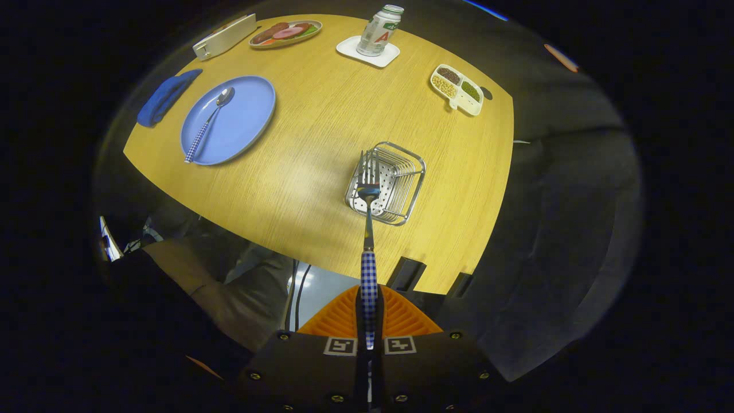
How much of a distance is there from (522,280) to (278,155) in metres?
0.761

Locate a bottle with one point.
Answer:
(380, 31)

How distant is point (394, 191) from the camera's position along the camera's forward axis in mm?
321

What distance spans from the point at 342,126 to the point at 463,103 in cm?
29.8

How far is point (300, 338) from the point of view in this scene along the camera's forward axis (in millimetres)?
64

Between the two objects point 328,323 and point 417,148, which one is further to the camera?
point 417,148

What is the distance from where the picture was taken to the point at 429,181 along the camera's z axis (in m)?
0.345

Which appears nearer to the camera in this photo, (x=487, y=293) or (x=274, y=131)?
(x=274, y=131)

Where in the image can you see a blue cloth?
[163, 97]

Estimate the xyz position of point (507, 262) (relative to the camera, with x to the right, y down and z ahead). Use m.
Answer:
(0.466, 0.190, 0.501)

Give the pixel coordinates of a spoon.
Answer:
(207, 123)

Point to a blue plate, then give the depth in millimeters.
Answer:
[237, 123], 236 millimeters

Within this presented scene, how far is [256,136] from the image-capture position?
0.237 metres

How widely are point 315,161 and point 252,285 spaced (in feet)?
1.307

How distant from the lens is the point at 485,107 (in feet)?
1.202

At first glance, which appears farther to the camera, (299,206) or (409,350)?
(299,206)

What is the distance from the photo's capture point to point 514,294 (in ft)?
1.461

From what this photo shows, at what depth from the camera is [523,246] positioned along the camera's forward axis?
18.20 inches

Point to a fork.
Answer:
[368, 229]

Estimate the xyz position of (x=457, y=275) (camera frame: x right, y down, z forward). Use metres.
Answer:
(0.202, 0.167, 0.391)

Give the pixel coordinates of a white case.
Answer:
(225, 35)

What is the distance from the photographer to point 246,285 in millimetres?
378

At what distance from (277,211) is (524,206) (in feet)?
2.311
